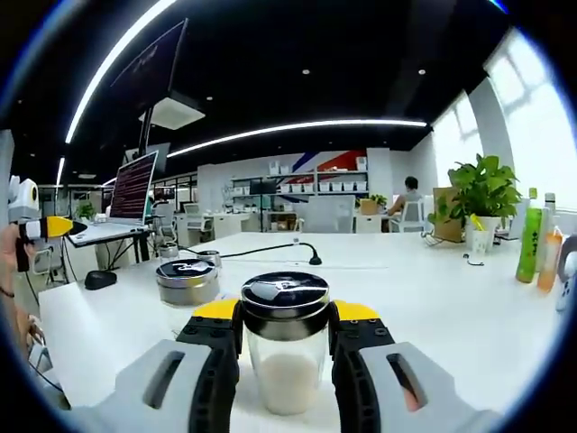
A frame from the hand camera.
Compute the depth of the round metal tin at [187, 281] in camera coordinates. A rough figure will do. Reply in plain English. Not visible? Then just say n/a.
The camera is 0.12 m from the round metal tin at [187, 281].

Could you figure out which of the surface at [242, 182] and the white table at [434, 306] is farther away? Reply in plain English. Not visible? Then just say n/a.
The surface at [242, 182], by depth.

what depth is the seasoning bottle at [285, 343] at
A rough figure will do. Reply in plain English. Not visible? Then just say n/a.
0.09 m.

